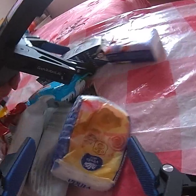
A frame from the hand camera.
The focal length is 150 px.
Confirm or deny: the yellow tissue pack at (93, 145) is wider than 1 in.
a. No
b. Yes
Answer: b
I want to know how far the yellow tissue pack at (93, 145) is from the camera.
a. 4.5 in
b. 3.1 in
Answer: a
